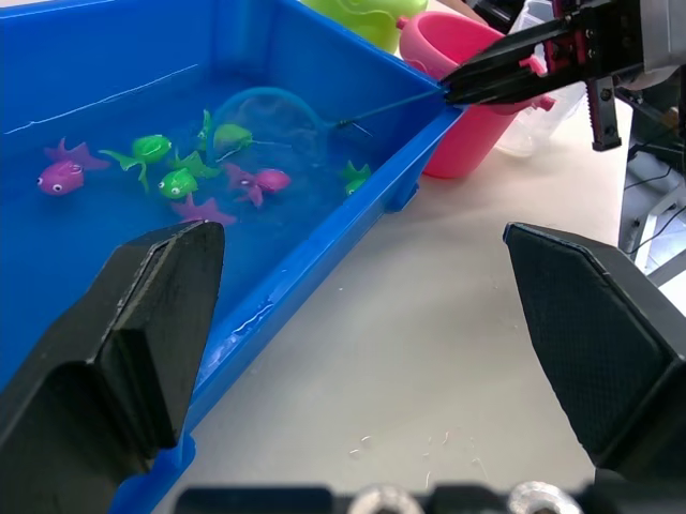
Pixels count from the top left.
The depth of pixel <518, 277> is 9.5 centimeters.
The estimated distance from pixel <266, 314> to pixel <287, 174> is 14.4 centimeters.
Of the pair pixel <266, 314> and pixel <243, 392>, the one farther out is pixel <243, 392>.
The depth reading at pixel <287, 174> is 26.5 centimeters.
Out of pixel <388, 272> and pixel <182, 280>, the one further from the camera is pixel <388, 272>.
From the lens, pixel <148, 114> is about 26.5 centimeters away.
